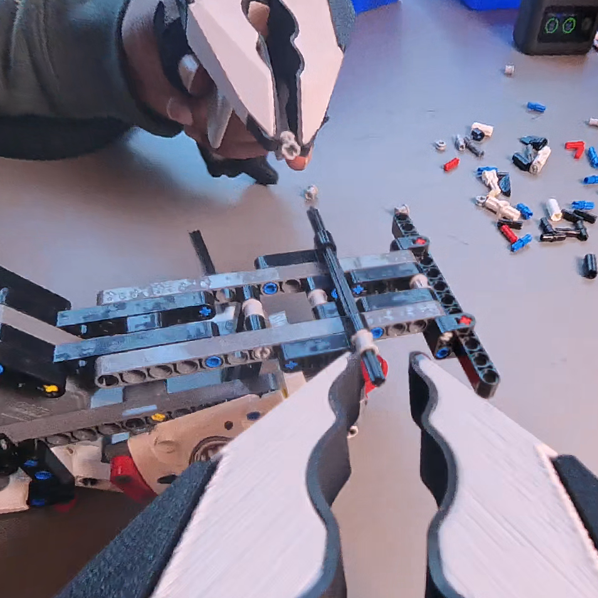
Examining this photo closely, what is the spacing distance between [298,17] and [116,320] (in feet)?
0.513

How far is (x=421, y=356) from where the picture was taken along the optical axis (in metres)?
0.138

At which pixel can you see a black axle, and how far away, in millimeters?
(338, 277), 188 millimeters

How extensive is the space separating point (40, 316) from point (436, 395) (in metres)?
0.144

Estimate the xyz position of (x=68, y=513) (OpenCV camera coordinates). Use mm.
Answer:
(-91, 89, 208)

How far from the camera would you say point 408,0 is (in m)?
0.668

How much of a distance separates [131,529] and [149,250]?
10.60 inches

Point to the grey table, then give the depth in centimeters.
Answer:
(570, 427), 21.3 centimeters

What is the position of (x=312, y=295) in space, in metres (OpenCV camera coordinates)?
(0.007, 0.002, 0.191)

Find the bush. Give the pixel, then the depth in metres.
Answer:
[288,144], 0.213 metres

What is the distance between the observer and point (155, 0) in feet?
1.075

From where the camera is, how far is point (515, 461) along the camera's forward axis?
8.5 cm

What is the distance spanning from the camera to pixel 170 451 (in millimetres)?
167

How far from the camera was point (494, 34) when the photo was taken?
0.589 m

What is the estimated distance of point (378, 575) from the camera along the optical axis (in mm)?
173

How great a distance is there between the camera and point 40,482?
177 mm
